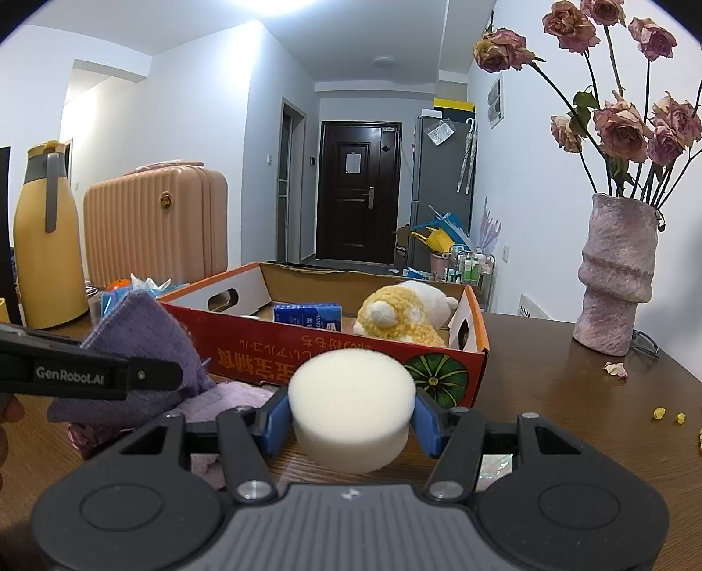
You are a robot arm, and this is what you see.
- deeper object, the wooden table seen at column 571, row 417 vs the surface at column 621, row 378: The surface at column 621, row 378.
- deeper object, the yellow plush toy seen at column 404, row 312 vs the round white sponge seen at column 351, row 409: The yellow plush toy.
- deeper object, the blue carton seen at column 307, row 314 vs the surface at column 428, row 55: The surface at column 428, row 55.
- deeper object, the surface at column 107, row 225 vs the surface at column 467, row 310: The surface at column 107, row 225.
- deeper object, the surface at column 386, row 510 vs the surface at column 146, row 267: The surface at column 146, row 267.
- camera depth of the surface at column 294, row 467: 8 in.
